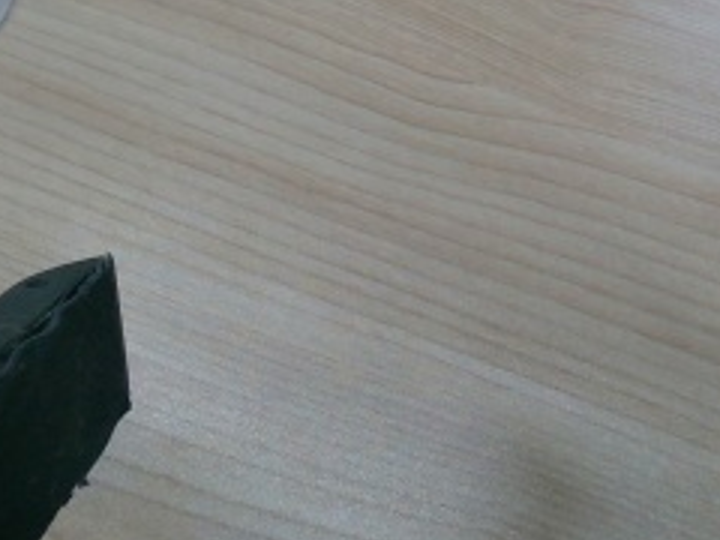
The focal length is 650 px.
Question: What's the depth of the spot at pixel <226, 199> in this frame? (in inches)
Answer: Looks like 6 in.

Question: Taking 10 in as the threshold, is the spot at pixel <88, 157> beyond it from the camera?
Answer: no

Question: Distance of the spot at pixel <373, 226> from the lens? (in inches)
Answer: It's 6 in away.

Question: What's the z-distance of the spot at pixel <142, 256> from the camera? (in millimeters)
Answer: I'd estimate 136 mm.

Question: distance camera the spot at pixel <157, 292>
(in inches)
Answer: Estimated at 5 in.

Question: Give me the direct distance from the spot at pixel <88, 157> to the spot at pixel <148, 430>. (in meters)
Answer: 0.06 m or so.

